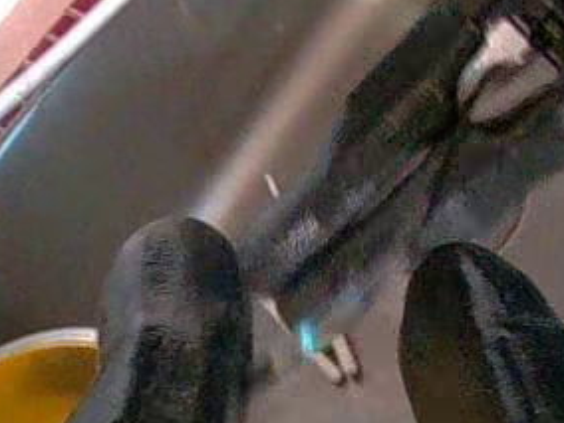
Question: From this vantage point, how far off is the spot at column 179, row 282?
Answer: around 9.0 cm

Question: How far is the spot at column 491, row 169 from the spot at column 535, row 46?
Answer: around 2.3 cm

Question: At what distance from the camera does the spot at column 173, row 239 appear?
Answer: around 10.0 cm

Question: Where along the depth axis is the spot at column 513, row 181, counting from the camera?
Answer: around 14.9 cm

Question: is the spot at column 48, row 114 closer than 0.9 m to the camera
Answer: yes

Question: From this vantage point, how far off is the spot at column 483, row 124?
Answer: around 14.8 cm

